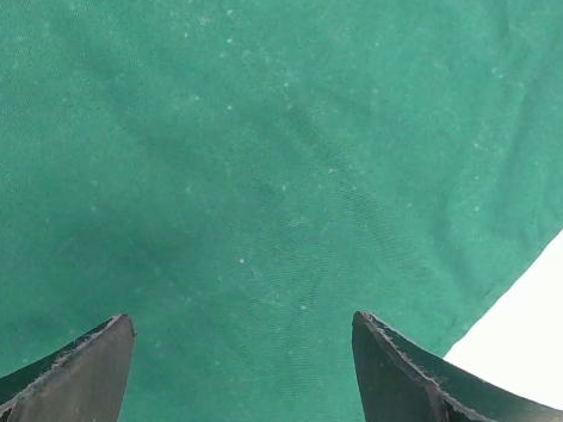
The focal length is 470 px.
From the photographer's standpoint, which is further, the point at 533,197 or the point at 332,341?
the point at 533,197

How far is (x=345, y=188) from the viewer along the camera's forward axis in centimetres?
23.9

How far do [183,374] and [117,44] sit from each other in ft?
0.492

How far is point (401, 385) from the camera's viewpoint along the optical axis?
0.319 feet

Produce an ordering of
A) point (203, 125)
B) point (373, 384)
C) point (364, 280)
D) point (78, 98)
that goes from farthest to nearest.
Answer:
point (364, 280)
point (203, 125)
point (78, 98)
point (373, 384)

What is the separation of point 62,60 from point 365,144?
143mm

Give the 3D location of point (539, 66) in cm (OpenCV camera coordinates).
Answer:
(15.0, -8.4, 27.9)

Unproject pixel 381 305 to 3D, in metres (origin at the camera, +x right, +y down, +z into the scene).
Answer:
(0.055, 0.053, 0.257)

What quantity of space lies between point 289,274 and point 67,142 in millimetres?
118

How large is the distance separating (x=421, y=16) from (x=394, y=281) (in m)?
0.139

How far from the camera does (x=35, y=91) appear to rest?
0.595 feet

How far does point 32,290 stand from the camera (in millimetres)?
188

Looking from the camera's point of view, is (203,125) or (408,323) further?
(408,323)

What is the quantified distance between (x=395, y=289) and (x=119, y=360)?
171mm

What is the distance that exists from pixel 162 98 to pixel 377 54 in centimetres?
10.9

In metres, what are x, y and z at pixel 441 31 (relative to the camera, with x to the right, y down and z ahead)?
(0.083, -0.093, 0.250)

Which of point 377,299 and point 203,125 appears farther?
point 377,299

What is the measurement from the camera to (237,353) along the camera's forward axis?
22.8 centimetres

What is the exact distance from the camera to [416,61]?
0.246 metres

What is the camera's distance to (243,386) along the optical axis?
23.1cm

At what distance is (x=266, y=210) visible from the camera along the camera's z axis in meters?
0.224

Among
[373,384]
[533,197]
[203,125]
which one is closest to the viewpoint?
[373,384]

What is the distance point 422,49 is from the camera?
0.247 meters
